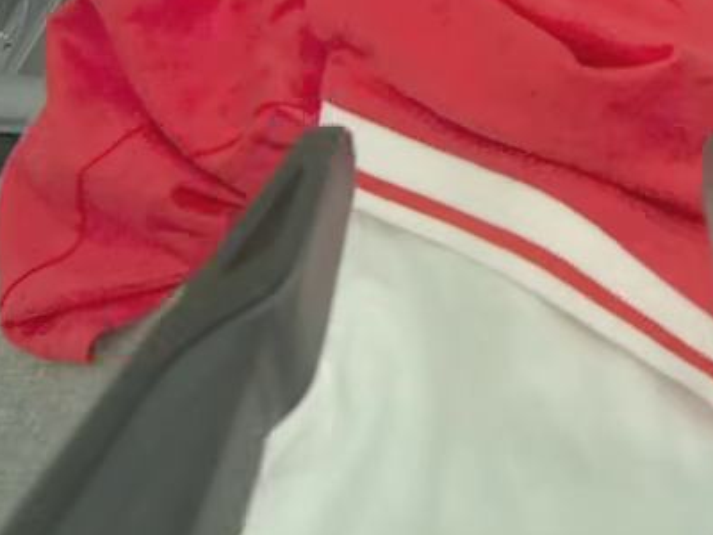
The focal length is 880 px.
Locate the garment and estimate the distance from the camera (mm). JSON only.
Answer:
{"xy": [503, 16], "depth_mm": 166}

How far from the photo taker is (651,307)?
146 millimetres

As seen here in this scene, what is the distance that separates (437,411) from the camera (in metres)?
0.17

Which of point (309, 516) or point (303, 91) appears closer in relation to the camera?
point (309, 516)

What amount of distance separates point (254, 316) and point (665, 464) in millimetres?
85

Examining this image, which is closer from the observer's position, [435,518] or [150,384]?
[150,384]

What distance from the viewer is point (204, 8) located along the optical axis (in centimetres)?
22.5

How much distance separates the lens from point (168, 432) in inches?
2.90

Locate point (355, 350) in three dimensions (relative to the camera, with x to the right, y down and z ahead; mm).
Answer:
(0, 16, 183)

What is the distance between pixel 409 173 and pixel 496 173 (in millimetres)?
20

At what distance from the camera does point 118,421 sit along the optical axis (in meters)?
0.07

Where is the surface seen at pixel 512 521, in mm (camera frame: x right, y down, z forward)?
(26, 42, 151)

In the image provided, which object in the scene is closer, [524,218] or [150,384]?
[150,384]

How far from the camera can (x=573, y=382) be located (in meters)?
0.15

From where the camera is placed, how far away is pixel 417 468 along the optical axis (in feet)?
0.55

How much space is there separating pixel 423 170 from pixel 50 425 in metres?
0.11

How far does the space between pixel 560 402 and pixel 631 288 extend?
0.074ft

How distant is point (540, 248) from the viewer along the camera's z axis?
0.509 feet
